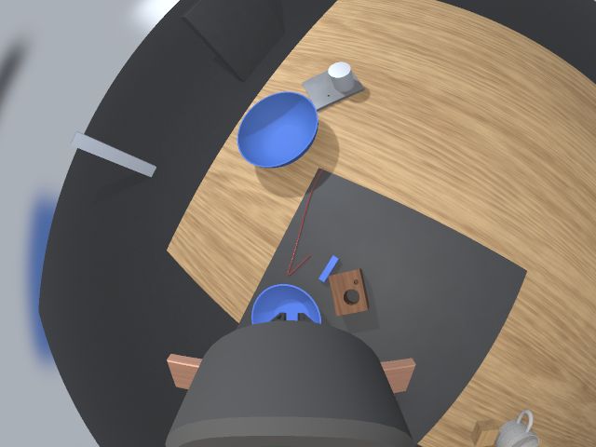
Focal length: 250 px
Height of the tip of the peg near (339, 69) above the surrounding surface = 4.9 cm
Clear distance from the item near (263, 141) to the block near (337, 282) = 21.6 cm
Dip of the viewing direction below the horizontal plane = 68°
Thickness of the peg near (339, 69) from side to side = 4.9 cm
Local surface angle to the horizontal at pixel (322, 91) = 0°
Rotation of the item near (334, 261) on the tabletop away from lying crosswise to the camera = 57°
